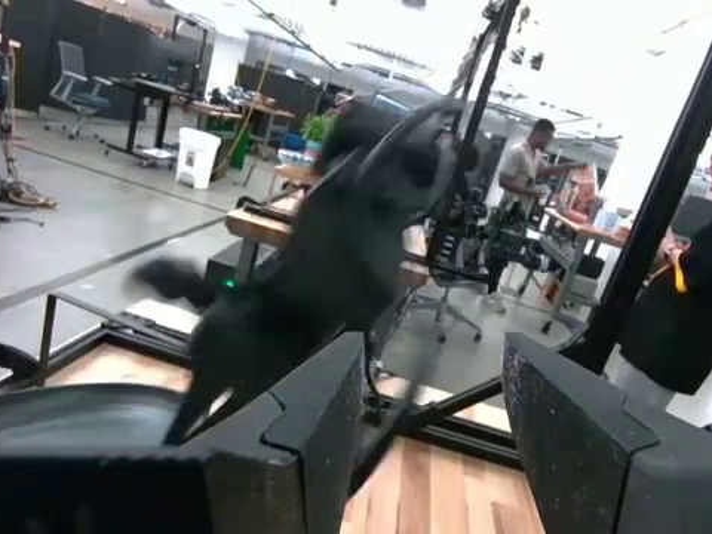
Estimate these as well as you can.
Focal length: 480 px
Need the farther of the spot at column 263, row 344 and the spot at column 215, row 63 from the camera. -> the spot at column 215, row 63
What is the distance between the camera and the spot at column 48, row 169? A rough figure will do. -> 16 feet
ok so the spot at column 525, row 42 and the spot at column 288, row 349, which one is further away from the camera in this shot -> the spot at column 525, row 42
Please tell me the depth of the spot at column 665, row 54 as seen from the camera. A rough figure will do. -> 14 feet
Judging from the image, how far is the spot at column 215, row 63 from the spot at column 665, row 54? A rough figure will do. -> 15 feet
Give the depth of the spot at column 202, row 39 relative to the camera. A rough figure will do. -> 18 feet
